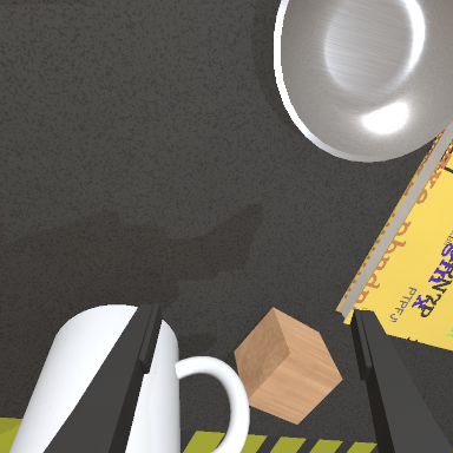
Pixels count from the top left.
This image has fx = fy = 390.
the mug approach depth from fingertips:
0.2 inches
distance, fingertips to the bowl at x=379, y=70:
5.6 inches
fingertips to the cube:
4.0 inches
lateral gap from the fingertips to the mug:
left 1.9 inches
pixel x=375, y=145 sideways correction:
right 2.3 inches
